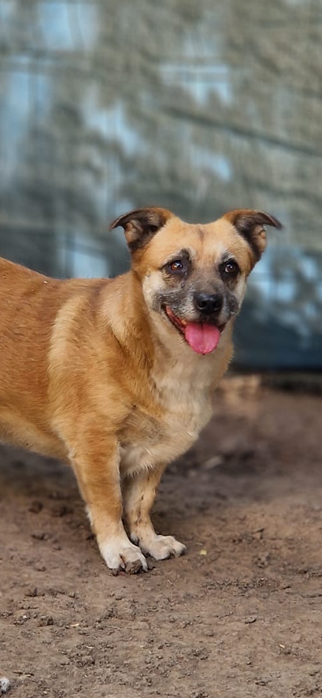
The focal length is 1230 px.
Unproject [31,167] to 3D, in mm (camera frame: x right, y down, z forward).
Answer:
(-668, -940, 6297)

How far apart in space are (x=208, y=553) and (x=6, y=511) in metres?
0.90

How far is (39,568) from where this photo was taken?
4551mm

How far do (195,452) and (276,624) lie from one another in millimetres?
2157

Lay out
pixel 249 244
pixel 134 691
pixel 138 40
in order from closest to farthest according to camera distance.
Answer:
pixel 134 691, pixel 249 244, pixel 138 40

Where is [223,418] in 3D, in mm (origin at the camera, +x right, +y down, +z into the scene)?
(330, 363, 6528)

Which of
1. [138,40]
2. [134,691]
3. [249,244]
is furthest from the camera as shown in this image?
[138,40]

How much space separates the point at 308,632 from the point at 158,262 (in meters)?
1.33

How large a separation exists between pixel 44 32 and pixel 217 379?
2373 millimetres

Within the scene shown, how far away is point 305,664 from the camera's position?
3.78 meters

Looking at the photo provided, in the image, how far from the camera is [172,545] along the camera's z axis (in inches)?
186

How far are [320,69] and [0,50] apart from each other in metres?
1.60

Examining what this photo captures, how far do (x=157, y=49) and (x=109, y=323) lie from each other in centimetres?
207

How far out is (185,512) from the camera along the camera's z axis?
5227 mm

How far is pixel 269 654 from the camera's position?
385cm

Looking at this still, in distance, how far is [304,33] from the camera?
5947 mm

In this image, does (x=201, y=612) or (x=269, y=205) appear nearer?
(x=201, y=612)

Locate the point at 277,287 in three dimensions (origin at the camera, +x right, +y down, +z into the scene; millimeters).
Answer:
(604, -321, 6392)

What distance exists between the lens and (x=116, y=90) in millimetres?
6139

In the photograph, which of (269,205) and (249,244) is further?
(269,205)

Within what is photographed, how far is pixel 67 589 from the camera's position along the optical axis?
14.4 ft

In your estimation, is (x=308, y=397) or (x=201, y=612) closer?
(x=201, y=612)

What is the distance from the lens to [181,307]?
4.20m
